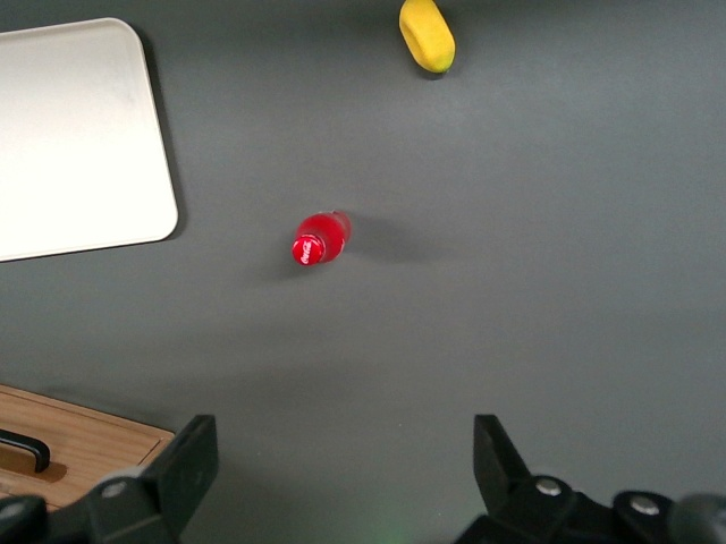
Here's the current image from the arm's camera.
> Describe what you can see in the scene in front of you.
A plain grey surface holds a small red bottle near the middle, a yellow fruit-like object at the top and a white tray at the upper left. At the lower left is a wooden item with a black handle, and parts of a black gripper show along the bottom edge.
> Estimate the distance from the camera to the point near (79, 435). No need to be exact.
From the lens, the point near (79, 435) is about 57 cm away.
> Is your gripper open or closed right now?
My gripper is open.
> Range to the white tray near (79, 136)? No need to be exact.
The z-distance from the camera to the white tray near (79, 136) is 55 cm.
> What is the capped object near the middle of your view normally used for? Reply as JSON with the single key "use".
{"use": "holding a drink"}
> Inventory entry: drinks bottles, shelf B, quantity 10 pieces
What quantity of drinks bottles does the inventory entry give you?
10 pieces
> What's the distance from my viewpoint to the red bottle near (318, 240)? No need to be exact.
From where the picture was taken, the red bottle near (318, 240) is about 46 cm away.
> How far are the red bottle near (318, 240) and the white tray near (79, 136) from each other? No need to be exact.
The estimated distance from the white tray near (79, 136) to the red bottle near (318, 240) is 35 cm.
